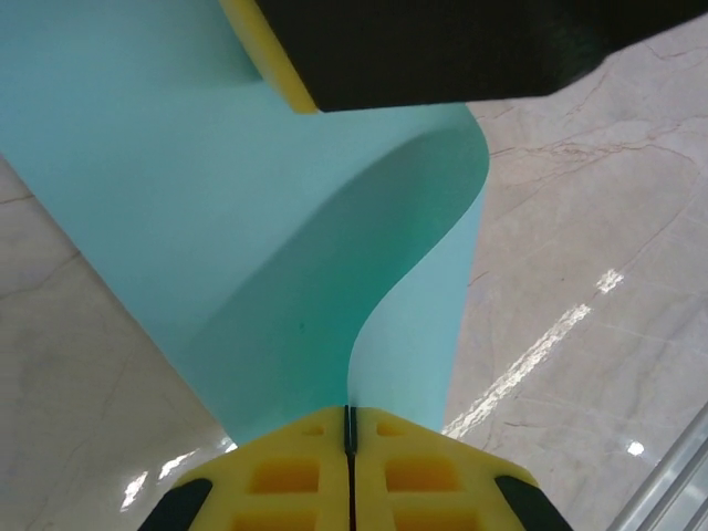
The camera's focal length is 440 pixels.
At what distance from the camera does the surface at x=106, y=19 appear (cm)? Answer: 8.5 cm
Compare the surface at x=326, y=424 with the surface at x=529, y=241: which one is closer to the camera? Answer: the surface at x=326, y=424
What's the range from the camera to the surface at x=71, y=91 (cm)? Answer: 8.3 cm
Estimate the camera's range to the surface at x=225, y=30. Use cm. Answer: 9.4 cm
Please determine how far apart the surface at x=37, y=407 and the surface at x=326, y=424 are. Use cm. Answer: 6.1 cm
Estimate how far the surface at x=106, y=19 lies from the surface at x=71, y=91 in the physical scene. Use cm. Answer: 1.6 cm
